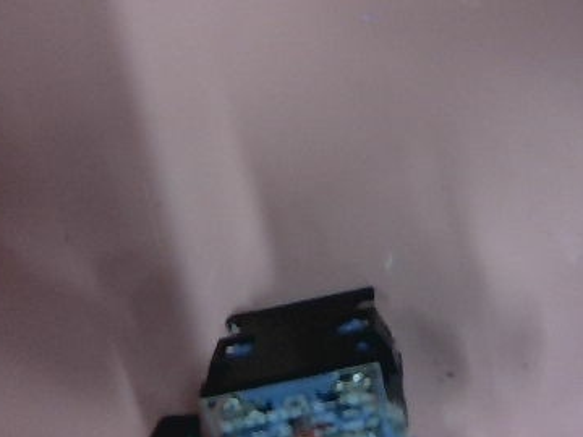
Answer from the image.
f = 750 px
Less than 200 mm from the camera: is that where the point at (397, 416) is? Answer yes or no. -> Yes
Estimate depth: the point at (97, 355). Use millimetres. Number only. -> 169
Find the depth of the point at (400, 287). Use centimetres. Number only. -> 15.9
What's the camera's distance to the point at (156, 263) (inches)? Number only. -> 6.3
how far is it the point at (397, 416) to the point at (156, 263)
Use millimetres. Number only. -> 58
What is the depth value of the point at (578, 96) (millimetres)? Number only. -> 141
